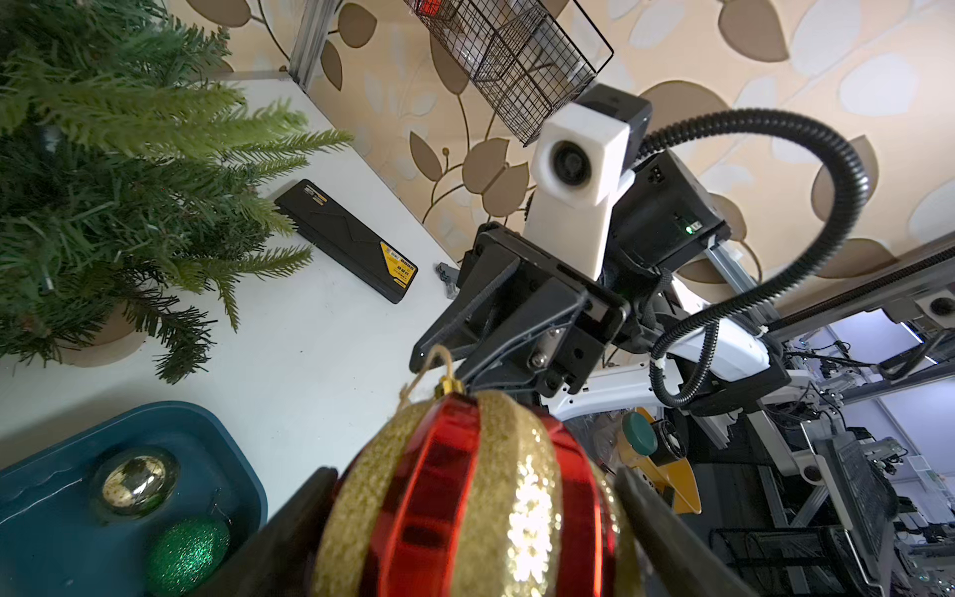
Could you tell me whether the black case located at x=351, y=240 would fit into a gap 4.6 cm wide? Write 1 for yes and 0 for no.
0

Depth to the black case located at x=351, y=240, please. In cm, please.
57.9

